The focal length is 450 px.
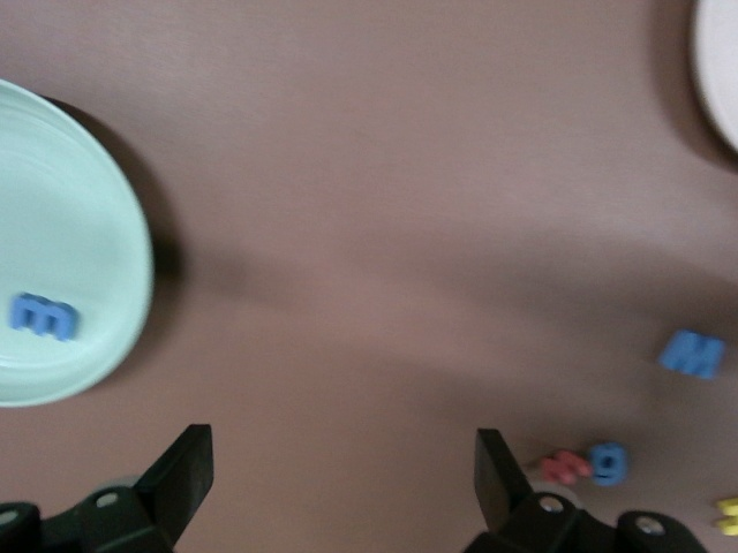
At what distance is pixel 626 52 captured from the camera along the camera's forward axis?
27.4cm

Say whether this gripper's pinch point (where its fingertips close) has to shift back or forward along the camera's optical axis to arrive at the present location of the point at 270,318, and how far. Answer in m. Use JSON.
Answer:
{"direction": "forward", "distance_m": 0.140}

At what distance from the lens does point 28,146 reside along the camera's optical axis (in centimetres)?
26.5

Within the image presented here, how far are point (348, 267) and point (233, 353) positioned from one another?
0.100 metres

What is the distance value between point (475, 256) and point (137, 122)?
0.228 meters

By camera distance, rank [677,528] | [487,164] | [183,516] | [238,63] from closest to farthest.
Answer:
[677,528], [183,516], [238,63], [487,164]

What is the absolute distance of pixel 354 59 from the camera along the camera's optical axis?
0.267 metres

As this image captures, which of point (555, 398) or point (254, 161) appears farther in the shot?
point (555, 398)

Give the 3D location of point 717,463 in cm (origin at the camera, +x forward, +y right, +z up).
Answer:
(35.8, 27.8, -14.7)

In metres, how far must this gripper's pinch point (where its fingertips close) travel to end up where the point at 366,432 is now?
0.175

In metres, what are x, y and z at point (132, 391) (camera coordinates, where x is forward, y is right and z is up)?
(0.312, -0.169, -0.077)

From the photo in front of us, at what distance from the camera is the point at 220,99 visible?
268 mm

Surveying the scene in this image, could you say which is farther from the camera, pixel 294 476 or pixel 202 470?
pixel 294 476

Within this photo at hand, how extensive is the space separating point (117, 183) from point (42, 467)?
0.221m

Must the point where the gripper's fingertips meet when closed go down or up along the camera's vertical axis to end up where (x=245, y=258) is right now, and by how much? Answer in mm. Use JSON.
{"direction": "up", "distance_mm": 77}

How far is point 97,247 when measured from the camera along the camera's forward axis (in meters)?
0.281

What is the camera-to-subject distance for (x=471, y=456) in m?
0.342

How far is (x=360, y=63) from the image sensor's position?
0.267 m

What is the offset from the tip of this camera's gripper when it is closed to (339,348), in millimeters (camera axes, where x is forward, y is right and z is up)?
(149, -13, 15)

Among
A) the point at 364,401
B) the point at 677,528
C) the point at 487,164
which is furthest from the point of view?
the point at 364,401

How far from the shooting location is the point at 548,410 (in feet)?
1.102

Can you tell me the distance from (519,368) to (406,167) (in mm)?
165

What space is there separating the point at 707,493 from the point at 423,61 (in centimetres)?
40.4

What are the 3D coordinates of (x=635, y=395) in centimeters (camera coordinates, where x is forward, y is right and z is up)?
(33.7, 20.0, -8.7)

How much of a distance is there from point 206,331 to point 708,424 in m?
0.387

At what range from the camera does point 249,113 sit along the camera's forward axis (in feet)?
0.889

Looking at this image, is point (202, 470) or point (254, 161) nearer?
point (202, 470)
